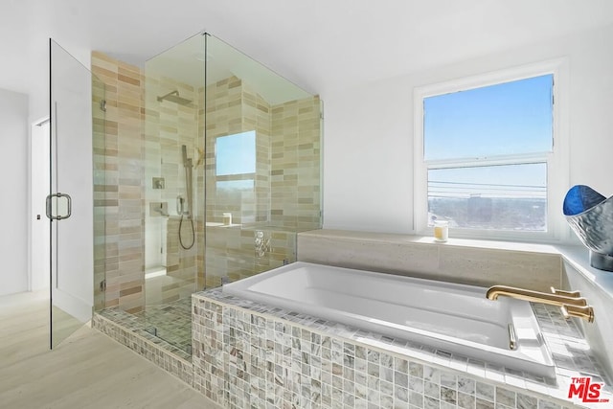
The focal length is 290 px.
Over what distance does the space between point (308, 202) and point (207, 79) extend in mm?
1381

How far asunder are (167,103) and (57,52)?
0.74 m

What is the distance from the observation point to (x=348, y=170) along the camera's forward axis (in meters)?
2.75

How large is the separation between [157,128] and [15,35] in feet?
4.42

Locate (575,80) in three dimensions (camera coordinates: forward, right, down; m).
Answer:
(1.90, 1.74, -0.80)

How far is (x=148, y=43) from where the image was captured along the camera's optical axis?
2299 mm

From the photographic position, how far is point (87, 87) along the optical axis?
2.42 metres

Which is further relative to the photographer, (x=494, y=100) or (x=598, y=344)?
(x=494, y=100)

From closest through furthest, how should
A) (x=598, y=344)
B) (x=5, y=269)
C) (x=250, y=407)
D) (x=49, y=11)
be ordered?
(x=598, y=344)
(x=250, y=407)
(x=49, y=11)
(x=5, y=269)

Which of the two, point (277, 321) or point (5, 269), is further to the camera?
point (5, 269)

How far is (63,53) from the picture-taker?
2127mm

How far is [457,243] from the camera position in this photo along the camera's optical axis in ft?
6.72

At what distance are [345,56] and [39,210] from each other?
3915mm

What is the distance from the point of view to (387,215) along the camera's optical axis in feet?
8.41

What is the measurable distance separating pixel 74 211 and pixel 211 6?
193cm

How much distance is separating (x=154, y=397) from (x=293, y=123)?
2314 millimetres

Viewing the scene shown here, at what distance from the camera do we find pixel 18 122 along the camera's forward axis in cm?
342

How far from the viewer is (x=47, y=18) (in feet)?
6.81

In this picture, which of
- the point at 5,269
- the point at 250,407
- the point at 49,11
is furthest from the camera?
the point at 5,269

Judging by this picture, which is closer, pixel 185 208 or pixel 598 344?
pixel 598 344

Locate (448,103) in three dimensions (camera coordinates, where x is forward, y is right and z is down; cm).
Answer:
(238, 116, -82)

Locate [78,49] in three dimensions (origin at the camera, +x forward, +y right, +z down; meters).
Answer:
(2.41, -1.88, -1.28)

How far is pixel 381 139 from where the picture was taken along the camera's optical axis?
259 cm
